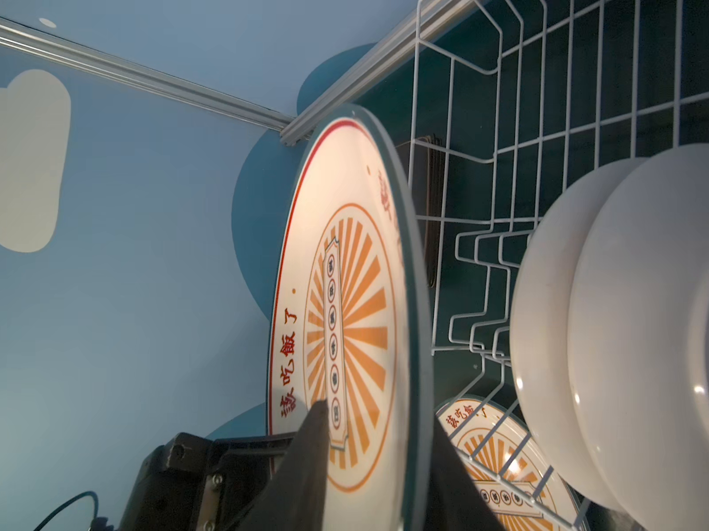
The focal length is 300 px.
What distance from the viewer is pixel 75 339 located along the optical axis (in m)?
0.598

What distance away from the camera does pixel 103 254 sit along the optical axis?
0.610 metres

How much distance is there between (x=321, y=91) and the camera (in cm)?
63.9

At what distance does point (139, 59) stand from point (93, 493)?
0.819 metres

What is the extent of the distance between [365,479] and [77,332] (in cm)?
73.6

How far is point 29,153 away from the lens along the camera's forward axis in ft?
1.789

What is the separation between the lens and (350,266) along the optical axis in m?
0.135

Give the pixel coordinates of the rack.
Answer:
[567,133]

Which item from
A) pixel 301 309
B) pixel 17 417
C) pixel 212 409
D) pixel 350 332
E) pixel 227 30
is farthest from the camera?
pixel 212 409

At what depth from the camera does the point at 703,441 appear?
133mm

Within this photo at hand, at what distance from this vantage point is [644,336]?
0.132 metres

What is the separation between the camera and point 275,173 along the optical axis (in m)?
0.788

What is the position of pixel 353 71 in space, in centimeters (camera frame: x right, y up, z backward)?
(0.0, 30.8, -49.0)

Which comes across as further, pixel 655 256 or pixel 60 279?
pixel 60 279

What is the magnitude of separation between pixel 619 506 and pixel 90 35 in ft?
2.898

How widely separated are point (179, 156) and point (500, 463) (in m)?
0.780

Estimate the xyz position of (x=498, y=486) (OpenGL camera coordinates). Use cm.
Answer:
(16.6, -23.6, -35.0)

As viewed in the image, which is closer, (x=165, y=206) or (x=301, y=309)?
(x=301, y=309)
